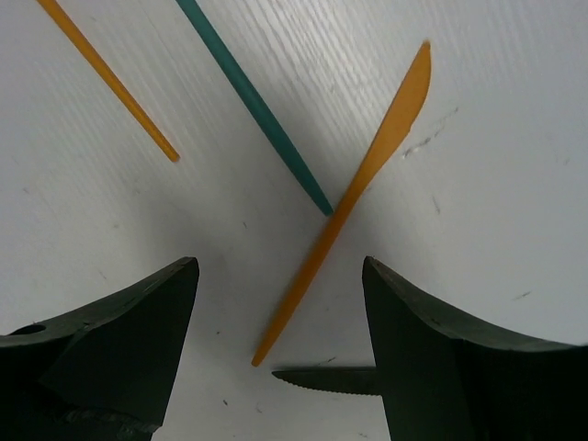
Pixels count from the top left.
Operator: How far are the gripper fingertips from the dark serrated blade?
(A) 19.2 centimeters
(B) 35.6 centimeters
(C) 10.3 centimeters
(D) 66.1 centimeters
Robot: C
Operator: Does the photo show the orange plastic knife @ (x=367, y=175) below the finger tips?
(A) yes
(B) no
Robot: B
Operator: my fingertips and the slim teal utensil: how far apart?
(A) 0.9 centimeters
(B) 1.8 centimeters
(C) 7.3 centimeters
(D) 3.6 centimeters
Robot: C
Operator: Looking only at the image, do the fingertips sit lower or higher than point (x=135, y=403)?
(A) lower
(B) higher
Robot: B
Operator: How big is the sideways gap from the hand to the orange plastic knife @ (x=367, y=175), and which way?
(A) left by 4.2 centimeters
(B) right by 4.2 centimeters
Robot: B
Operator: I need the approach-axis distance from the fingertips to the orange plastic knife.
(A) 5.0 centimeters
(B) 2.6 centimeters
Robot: A
